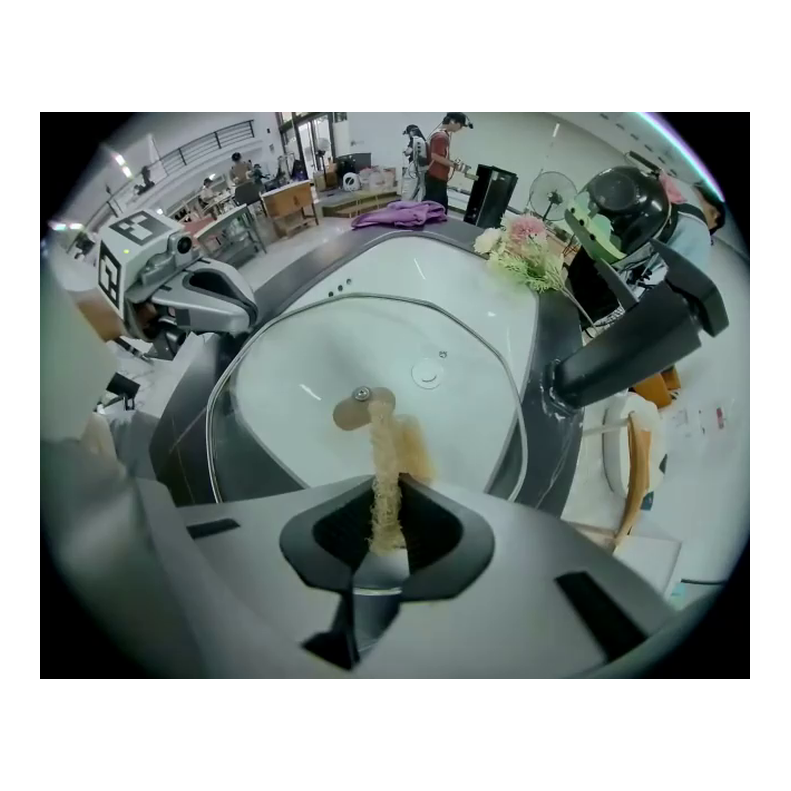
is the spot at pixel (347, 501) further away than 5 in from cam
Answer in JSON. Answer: {"answer": false}
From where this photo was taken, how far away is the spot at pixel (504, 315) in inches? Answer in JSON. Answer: {"answer_in": 7.9}
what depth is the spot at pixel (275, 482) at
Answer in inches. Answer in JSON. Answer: {"answer_in": 4.8}
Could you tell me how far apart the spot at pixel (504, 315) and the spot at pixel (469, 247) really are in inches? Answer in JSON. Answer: {"answer_in": 7.2}
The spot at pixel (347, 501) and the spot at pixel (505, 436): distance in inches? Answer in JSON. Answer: {"answer_in": 5.8}
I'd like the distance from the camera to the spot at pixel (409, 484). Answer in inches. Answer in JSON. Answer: {"answer_in": 3.4}
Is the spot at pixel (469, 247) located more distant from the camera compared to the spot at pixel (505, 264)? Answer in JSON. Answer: {"answer": true}
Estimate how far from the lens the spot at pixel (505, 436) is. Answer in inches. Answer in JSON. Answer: {"answer_in": 5.6}
